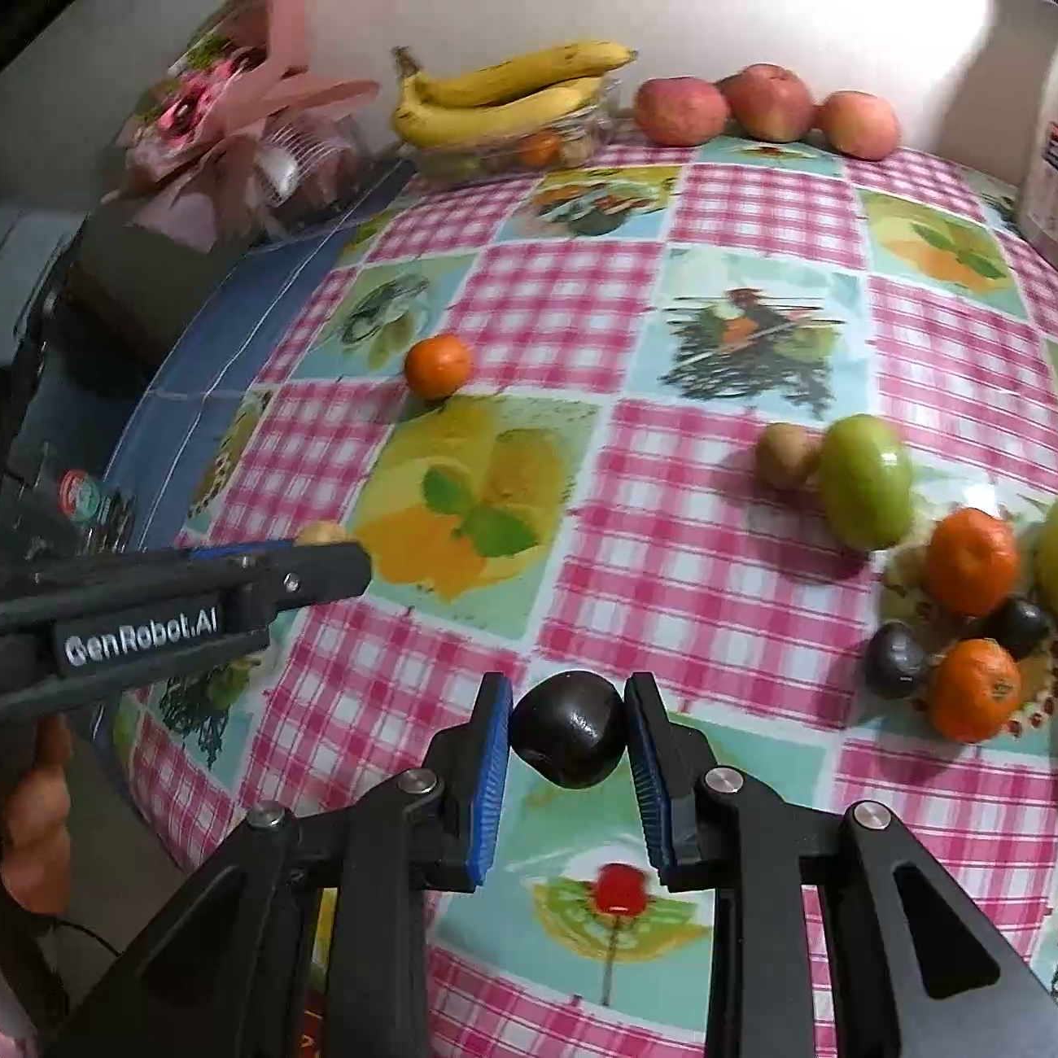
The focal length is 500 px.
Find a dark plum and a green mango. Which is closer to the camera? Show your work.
Dark plum: at (570, 739), depth: about 10.5 cm
Green mango: at (867, 481), depth: about 14.7 cm
Comparison: 10.5 < 14.7
Closer to the camera: dark plum
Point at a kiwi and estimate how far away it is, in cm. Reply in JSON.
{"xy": [783, 456], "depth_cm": 17.2}
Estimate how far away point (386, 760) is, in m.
0.19
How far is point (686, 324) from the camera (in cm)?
23.0
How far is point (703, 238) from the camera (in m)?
0.25
